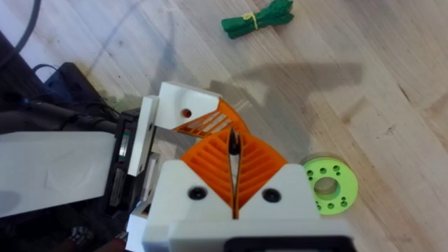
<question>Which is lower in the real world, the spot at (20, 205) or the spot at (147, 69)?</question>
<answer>It's the spot at (147, 69).</answer>
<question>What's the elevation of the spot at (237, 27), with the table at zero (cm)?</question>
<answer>It's 2.4 centimetres up.</answer>
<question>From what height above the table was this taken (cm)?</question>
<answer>The camera is at 38.4 centimetres.</answer>
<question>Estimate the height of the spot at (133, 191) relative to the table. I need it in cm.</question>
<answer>Its height is 18.5 centimetres.</answer>
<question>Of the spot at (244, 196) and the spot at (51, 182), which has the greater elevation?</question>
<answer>It's the spot at (244, 196).</answer>
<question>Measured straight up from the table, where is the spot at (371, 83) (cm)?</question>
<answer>It's 0.0 centimetres up.</answer>
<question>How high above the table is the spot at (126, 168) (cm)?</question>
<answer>Its height is 19.5 centimetres.</answer>
